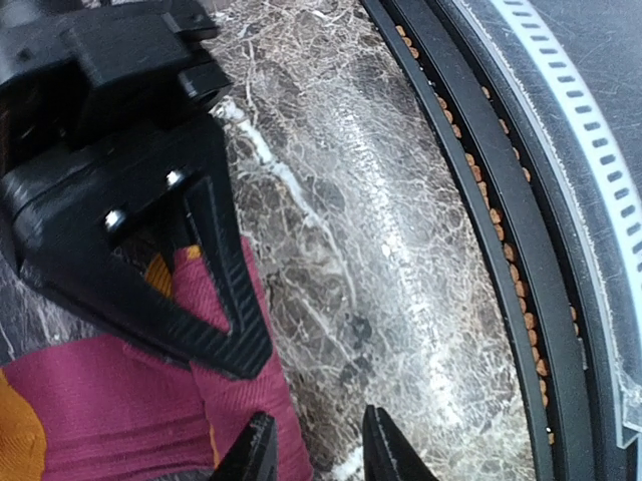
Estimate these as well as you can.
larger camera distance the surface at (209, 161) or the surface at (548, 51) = surface at (548, 51)
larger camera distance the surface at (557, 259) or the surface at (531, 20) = surface at (531, 20)
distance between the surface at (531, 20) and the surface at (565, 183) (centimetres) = 12.0
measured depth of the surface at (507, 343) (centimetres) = 13.1
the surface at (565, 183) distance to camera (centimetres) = 14.3
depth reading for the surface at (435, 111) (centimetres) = 15.0
